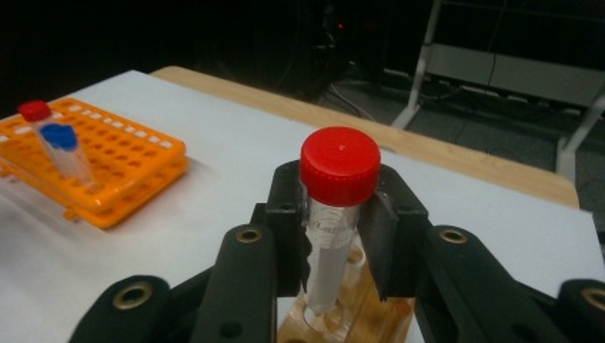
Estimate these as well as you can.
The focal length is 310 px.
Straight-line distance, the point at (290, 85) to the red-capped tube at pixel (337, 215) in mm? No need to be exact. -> 1707 mm
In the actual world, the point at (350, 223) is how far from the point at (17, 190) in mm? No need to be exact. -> 453 mm
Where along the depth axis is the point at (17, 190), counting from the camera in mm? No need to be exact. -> 371 mm
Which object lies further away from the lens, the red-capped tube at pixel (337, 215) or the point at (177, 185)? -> The point at (177, 185)
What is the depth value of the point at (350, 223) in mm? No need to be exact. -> 90 mm
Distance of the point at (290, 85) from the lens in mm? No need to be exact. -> 1721 mm
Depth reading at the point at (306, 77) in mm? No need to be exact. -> 1718 mm
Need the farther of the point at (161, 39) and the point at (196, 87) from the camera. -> The point at (161, 39)
